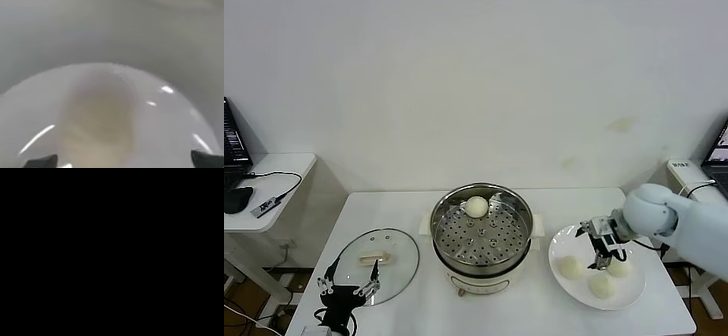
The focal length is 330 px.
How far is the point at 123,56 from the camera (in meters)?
0.368

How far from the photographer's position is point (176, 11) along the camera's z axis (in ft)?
1.264

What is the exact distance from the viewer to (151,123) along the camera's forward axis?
364 millimetres

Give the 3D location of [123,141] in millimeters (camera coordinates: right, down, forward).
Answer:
(12, 62, 360)

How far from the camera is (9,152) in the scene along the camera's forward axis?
32.6 cm

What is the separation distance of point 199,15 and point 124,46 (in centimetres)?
10.1

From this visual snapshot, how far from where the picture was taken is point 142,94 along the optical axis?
35.1cm

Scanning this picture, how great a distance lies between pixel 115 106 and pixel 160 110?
5.0 cm

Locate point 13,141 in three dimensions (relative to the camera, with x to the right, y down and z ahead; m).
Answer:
(-0.097, 0.056, 0.326)

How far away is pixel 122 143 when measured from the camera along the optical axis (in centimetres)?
35.9

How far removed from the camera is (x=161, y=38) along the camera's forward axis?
0.380m

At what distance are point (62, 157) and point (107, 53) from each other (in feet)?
0.392

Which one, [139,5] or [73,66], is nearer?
[73,66]

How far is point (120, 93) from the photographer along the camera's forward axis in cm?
34.6

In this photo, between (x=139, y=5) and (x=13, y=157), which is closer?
(x=13, y=157)

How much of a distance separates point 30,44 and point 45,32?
0.79 inches

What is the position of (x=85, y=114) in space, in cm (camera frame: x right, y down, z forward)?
(-2.7, 3.1, 34.4)

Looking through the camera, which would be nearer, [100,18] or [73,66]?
[73,66]

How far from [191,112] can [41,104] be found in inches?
6.36

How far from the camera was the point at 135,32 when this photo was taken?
0.372m

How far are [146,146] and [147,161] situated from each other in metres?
0.017
